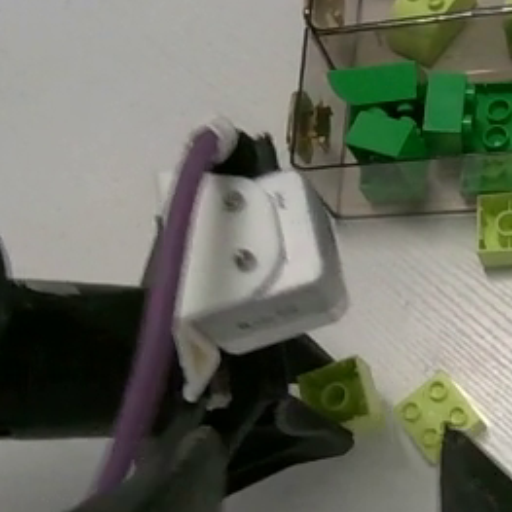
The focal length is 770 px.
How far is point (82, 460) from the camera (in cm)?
43.7
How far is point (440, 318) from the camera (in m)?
0.398
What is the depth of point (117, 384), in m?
0.256
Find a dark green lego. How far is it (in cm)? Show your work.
Position in the image: (450, 92)
Edges: (423, 113), (472, 113)
Span in pixels = 472 - 423 = 49 px
Physical span: about 2.5 cm
Depth = focal length * physical span / span in pixels = 770 * 2.5 / 49 = 39.3 cm
